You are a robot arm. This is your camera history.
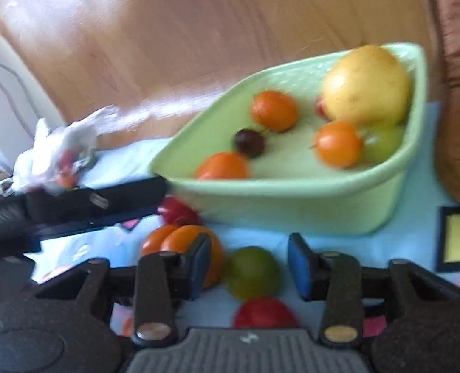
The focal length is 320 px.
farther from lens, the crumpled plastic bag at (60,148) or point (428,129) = The crumpled plastic bag at (60,148)
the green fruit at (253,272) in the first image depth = 14 cm
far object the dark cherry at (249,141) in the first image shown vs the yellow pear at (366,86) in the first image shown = The dark cherry
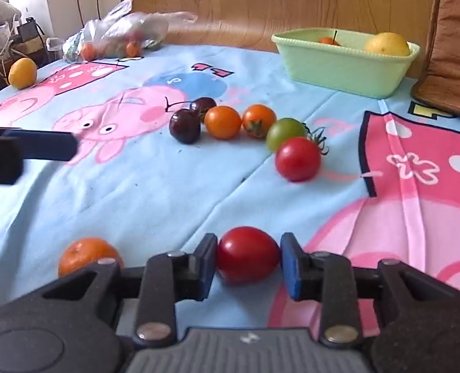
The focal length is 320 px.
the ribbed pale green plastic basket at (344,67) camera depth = 31 cm
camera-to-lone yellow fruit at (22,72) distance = 50 cm
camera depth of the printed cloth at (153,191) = 22 cm
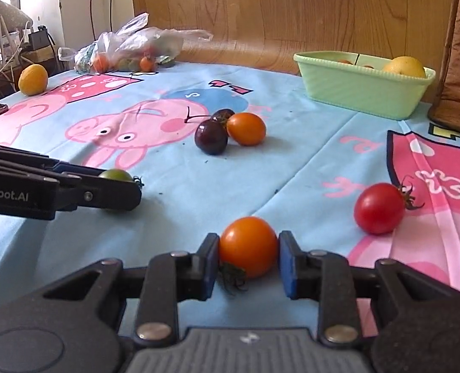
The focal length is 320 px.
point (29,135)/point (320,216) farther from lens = Point (29,135)
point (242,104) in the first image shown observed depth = 28 cm
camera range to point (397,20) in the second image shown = 38 cm
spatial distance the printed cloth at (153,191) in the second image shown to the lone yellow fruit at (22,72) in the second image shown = 50 cm
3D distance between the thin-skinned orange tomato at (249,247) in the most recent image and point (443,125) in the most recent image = 29 cm
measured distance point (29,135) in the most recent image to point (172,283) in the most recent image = 36 cm
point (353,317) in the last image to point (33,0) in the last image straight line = 118 cm
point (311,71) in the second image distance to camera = 34 cm
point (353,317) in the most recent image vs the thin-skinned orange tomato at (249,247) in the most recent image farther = The thin-skinned orange tomato at (249,247) in the most recent image
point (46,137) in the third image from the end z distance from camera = 48 cm
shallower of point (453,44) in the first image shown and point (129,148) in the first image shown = Point (453,44) in the first image shown
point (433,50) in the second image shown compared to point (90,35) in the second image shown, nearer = Point (433,50) in the second image shown
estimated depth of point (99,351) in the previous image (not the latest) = 5 cm
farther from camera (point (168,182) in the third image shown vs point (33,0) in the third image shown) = Point (33,0) in the third image shown
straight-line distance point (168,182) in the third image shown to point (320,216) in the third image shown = 11 cm
